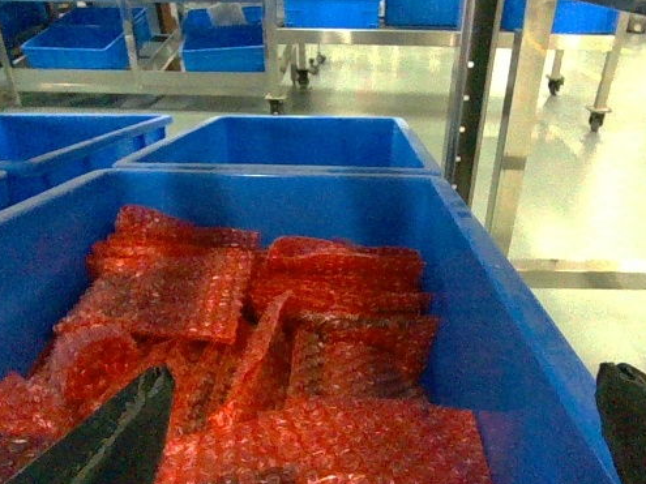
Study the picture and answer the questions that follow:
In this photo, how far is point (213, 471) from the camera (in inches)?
9.40

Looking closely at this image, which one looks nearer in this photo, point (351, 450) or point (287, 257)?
point (351, 450)

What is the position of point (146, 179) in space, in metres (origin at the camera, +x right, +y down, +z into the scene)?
(-0.173, -0.061, 0.522)

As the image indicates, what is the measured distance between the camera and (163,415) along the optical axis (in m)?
0.09

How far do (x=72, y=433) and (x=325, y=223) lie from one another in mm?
459

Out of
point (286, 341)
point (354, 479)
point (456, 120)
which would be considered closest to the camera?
point (354, 479)

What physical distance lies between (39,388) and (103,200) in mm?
246

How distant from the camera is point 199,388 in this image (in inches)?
12.79

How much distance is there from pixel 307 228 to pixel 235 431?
293 mm

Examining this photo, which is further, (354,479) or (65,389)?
(65,389)

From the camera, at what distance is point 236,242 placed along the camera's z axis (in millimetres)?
488

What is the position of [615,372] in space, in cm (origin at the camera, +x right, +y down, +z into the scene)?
(5.4, 2.4, 9.4)

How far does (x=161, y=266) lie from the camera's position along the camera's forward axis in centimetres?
44.2

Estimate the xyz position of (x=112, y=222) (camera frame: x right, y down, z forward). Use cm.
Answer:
(-20.4, -1.9, 51.6)

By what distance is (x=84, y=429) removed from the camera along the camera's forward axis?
77mm

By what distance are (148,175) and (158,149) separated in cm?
14.0

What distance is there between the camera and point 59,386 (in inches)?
12.00

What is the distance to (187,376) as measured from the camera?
1.091 ft

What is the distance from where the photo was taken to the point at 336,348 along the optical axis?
390 millimetres

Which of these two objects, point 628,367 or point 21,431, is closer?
point 628,367

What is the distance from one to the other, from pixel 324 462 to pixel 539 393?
99mm

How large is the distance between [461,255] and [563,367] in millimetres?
155

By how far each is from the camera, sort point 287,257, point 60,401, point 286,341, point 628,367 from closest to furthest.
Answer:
point 628,367 → point 60,401 → point 286,341 → point 287,257
